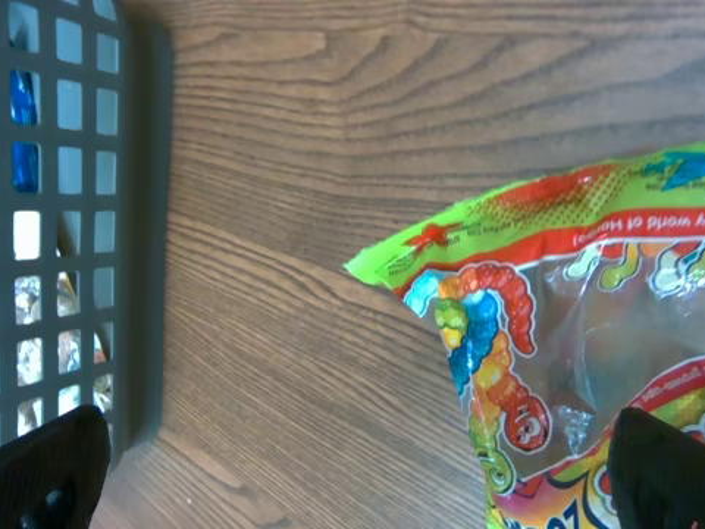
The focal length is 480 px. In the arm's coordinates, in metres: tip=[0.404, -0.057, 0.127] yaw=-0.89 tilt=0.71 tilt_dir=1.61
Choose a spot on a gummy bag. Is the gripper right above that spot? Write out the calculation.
Gummy bag: at (610, 281)
Where the gripper would land: (462, 369)
Error right in the image ≈ 0.038 m
Error up in the image ≈ 0.029 m
Image right, in the arm's axes = (cos(yaw), sin(yaw)) = (cos(-0.89), sin(-0.89)) = (0.629, -0.777)
Image up, in the arm's axes = (-sin(yaw), cos(yaw)) = (0.777, 0.629)
Move = error right × image right + error up × image up = 0.038 × (0.629, -0.777) + 0.029 × (0.777, 0.629) = (0.046, -0.011) m
Target = tip + move = (0.404, -0.057) + (0.046, -0.011) = (0.450, -0.068) m
Length of the move = √(0.046² + (-0.011)²) = 0.047 m
Lined up (within 0.02 m)? 0.047 ≥ 0.02, so no
